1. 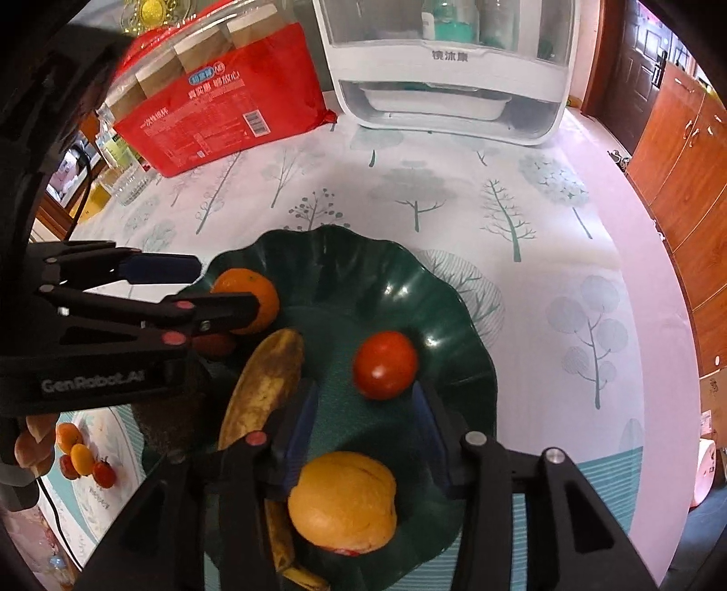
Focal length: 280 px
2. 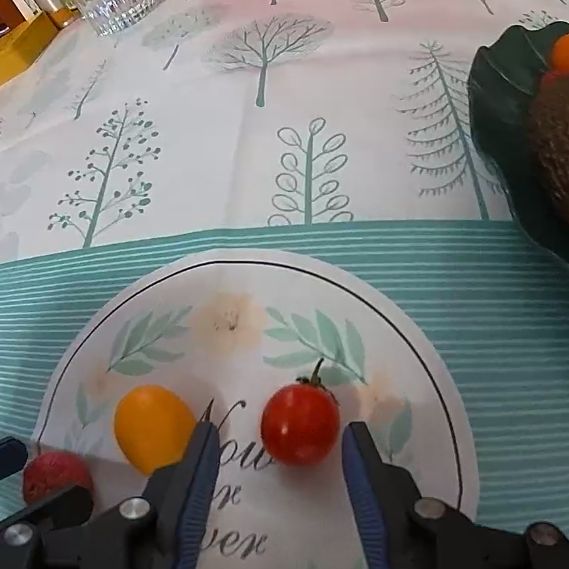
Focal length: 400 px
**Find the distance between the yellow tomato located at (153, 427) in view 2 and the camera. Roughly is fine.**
~13 centimeters

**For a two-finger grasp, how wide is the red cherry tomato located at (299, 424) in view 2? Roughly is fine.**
~3 centimeters

